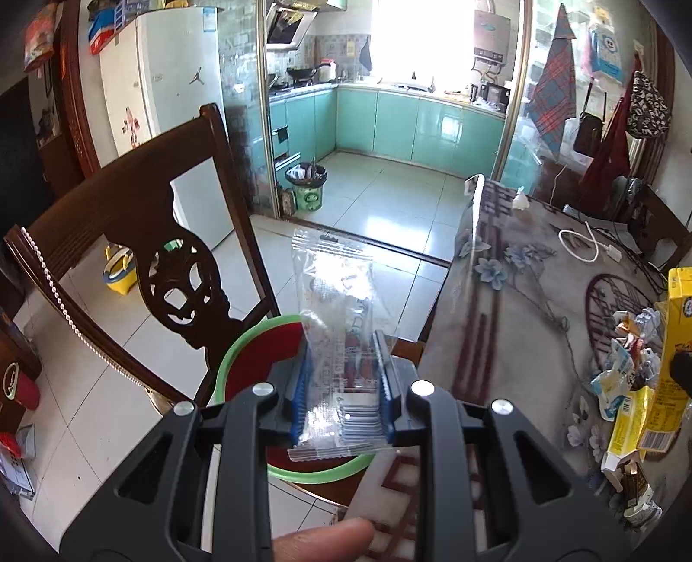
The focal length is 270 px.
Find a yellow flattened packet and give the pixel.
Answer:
(627,428)

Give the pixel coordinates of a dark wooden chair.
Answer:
[129, 194]

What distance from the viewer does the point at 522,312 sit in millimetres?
307

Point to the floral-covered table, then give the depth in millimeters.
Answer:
(519, 302), 320 millimeters

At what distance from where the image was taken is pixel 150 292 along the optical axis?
0.339 metres

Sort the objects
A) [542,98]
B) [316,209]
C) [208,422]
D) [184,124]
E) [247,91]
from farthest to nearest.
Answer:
[316,209] > [247,91] > [542,98] > [184,124] > [208,422]

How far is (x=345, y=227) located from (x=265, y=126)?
804 millimetres

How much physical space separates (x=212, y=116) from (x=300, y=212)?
1.441m

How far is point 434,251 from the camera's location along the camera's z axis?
155.1 cm

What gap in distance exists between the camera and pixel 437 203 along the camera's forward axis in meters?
1.971

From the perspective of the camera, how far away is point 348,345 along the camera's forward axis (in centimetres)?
11.2

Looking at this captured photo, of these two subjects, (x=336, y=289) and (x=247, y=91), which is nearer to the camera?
(x=336, y=289)

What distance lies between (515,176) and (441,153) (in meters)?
1.505

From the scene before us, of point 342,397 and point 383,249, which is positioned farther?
point 383,249

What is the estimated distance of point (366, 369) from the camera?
10.6 centimetres

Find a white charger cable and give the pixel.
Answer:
(579, 242)

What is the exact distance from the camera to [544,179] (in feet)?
2.954

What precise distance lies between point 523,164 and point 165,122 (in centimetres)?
162.8

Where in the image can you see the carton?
(678, 324)

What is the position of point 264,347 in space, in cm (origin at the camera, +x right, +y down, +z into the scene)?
(-12.5, 11.8, 38.9)

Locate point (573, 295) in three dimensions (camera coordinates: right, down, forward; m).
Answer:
(0.389, 0.042, 0.328)

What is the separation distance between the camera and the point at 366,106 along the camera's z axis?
2254 millimetres

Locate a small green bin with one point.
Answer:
[307,186]
